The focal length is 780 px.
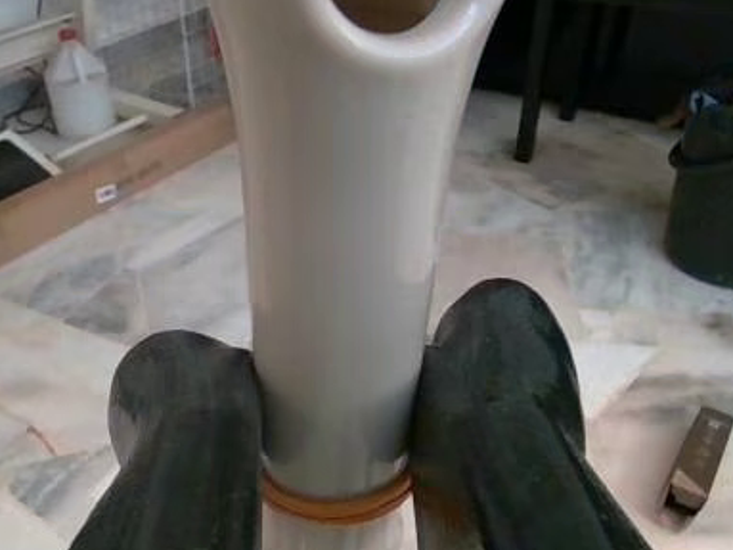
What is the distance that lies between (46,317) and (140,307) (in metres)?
0.166

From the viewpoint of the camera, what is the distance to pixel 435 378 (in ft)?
0.306

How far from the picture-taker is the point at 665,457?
109.3 cm

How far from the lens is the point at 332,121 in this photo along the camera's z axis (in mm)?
68

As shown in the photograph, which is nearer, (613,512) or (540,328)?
(613,512)

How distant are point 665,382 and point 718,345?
137mm

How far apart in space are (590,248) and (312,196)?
1.505 metres

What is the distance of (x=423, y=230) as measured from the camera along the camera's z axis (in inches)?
3.20

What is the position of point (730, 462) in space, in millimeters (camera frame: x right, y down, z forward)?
(482, 252, 1087)

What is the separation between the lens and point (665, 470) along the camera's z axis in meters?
1.074

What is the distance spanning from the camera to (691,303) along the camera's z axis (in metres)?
1.382

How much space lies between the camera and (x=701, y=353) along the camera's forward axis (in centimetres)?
127.7

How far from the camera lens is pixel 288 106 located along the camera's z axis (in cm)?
6.9

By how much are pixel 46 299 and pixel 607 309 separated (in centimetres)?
97.8

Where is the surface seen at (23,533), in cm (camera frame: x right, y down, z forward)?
(-44.2, 33.4, 95.2)

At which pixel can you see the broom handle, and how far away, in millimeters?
(341, 217), 75 millimeters

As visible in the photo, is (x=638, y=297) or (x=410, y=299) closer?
(x=410, y=299)
